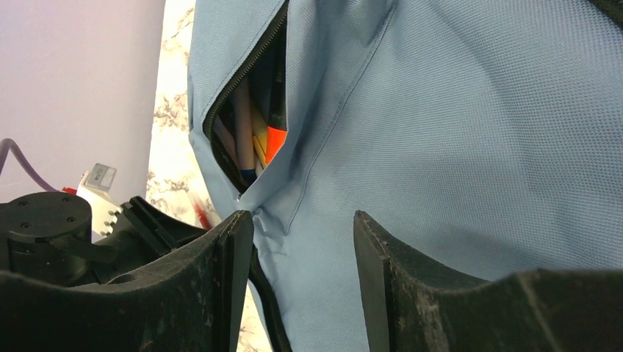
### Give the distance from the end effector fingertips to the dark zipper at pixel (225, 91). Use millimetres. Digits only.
101

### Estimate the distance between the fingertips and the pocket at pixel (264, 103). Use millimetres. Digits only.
147

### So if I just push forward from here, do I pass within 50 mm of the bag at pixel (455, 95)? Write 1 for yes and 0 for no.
0

